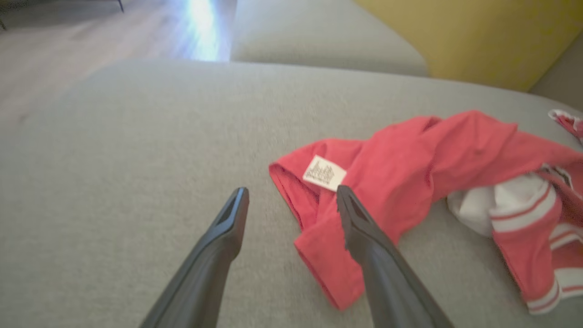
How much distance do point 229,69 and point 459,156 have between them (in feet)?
1.086

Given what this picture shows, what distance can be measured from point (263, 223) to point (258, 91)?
200 millimetres

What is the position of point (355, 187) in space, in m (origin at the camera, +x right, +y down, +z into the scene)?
(0.048, 0.011, 0.169)

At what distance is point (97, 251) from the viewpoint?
152 mm

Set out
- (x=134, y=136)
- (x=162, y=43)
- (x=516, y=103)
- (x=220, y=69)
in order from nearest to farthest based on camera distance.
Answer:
(x=134, y=136) → (x=220, y=69) → (x=516, y=103) → (x=162, y=43)

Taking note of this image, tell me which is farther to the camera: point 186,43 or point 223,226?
point 186,43

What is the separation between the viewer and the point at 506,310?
16.1cm

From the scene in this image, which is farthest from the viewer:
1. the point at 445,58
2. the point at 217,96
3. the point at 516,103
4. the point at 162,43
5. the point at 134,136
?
the point at 162,43

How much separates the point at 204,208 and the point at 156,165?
0.221 ft

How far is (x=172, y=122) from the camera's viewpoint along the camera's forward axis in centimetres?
24.5

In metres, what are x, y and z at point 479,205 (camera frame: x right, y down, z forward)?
(0.153, 0.026, 0.176)

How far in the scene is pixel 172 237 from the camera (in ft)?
0.537

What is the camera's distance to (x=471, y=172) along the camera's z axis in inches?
6.61

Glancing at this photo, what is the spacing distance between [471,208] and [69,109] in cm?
43.7

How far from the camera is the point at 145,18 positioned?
5.161ft

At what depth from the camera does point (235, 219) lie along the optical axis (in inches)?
3.35

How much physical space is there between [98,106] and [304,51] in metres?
0.454

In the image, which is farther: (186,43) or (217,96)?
(186,43)

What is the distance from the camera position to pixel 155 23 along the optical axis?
1.515m

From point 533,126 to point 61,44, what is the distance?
1974 millimetres

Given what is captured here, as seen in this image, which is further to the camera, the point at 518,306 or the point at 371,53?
the point at 371,53

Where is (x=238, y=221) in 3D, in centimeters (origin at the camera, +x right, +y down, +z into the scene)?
(-2.0, 1.8, 8.6)

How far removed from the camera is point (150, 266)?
0.150 meters
